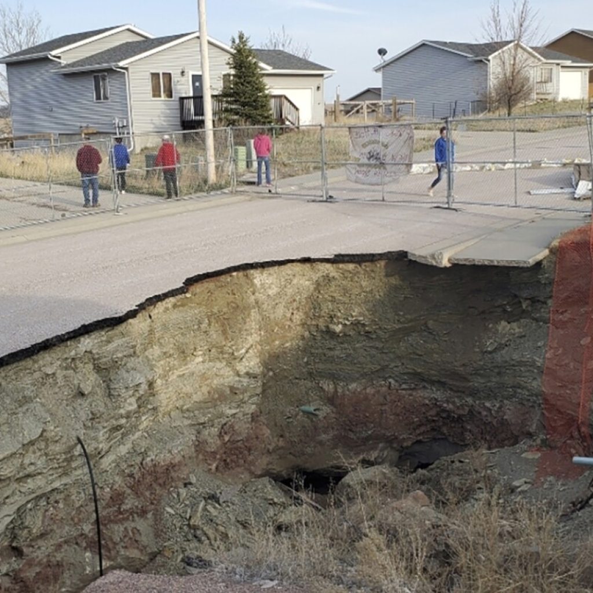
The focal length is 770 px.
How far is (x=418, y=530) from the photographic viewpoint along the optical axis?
6141 millimetres

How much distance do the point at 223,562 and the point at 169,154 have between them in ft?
46.8

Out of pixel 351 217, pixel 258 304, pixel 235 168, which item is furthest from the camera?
pixel 235 168

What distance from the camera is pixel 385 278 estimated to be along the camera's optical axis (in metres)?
11.4

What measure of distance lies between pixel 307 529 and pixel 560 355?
450 centimetres

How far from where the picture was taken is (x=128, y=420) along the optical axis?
342 inches

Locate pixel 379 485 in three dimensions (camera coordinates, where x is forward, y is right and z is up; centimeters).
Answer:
(944, 101, -231)

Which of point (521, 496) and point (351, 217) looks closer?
point (521, 496)

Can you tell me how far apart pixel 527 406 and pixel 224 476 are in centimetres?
425

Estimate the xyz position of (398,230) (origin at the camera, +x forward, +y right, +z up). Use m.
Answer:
(13.36, 1.77, 1.14)

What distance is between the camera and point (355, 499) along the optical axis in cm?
934

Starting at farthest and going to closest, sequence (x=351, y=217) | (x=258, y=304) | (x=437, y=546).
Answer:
1. (x=351, y=217)
2. (x=258, y=304)
3. (x=437, y=546)

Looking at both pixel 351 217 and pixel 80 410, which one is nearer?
pixel 80 410

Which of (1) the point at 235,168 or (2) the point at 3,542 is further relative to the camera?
(1) the point at 235,168

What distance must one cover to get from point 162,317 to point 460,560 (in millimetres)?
5214

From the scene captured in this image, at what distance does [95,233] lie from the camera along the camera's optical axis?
15.4m

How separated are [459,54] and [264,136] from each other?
111ft

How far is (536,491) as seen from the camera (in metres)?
8.85

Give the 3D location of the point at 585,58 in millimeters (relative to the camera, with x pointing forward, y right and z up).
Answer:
(65000, 24352, 20013)

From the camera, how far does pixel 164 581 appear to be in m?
5.79

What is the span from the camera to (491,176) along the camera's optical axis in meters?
21.7

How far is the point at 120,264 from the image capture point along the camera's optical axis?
11.7m

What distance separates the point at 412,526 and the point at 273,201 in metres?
12.8
